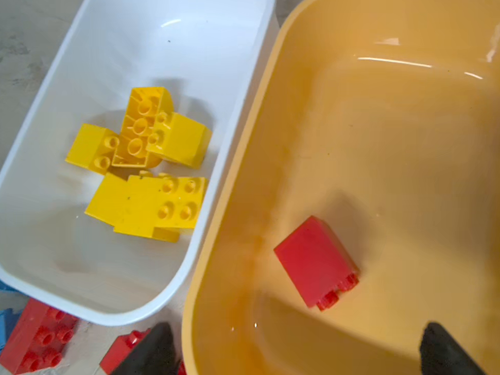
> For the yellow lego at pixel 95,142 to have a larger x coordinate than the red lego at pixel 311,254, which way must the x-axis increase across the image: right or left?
left
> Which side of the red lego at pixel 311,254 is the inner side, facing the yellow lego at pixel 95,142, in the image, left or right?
left
